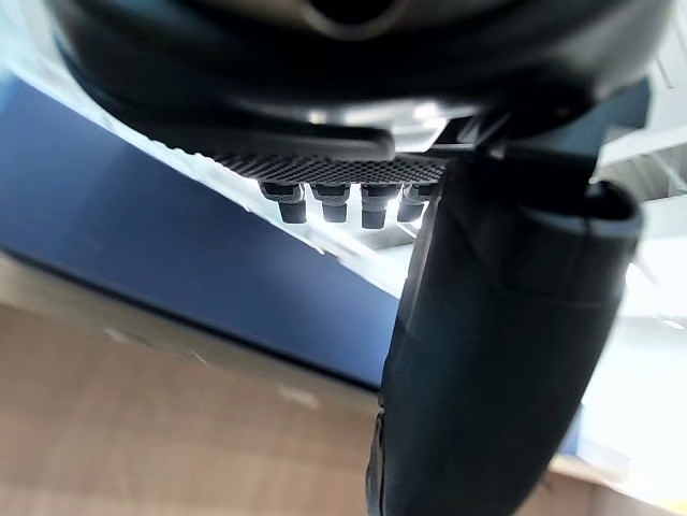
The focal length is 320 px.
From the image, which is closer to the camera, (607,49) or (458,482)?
(607,49)

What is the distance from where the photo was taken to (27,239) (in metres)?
0.172

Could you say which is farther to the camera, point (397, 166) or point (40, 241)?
point (40, 241)

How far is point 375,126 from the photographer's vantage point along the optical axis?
51 millimetres

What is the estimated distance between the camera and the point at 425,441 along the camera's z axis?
0.203 feet

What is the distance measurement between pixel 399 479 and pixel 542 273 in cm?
5.4

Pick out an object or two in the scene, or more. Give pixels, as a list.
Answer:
- folder [161, 246]

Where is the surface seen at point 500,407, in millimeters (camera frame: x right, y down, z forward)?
(23, 22, 54)

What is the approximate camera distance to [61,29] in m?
0.042

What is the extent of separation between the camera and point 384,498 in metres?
0.076

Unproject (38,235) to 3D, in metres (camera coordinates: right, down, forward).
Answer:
(-0.174, -0.020, 0.174)

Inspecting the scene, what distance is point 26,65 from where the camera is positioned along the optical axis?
0.592ft

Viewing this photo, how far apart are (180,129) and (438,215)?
4.5cm

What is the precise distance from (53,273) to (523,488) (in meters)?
0.235

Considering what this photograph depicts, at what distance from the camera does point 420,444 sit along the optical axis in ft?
0.206

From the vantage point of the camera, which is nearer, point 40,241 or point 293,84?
point 293,84

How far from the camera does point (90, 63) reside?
0.046m
